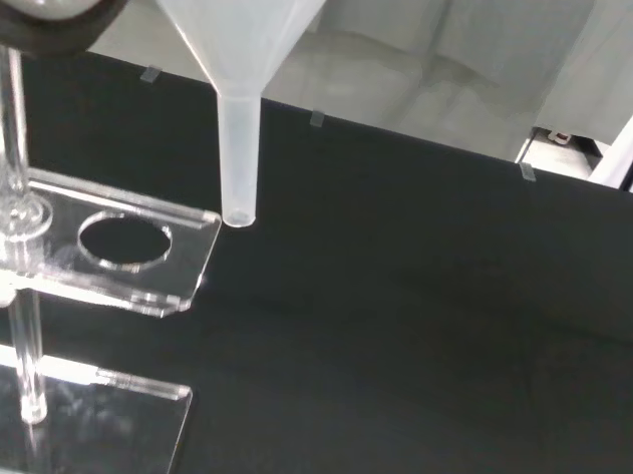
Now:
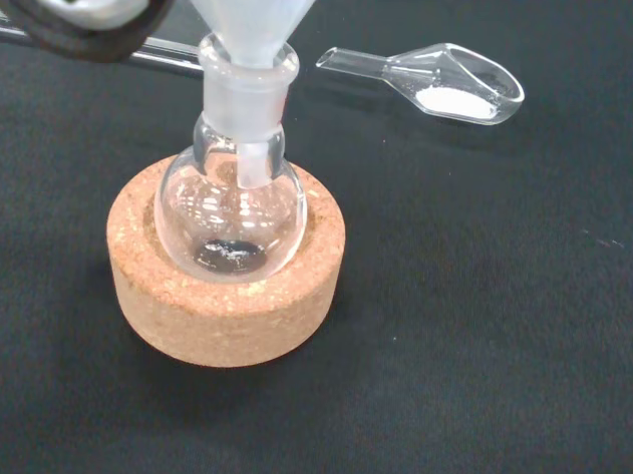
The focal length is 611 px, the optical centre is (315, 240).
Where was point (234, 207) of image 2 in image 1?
out of view
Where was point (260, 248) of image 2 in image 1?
out of view
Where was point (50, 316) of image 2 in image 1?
out of view
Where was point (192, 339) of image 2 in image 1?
out of view
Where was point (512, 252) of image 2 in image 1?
out of view
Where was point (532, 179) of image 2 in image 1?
out of view
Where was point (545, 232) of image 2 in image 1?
out of view
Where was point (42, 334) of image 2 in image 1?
out of view
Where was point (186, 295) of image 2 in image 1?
out of view
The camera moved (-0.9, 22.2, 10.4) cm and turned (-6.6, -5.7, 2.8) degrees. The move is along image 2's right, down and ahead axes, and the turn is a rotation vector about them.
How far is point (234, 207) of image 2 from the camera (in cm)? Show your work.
In image 1: out of view, so can't triangulate
Estimated depth ~ 18.2 cm
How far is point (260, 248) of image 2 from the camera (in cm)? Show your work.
In image 1: out of view, so can't triangulate
Estimated depth ~ 18.8 cm
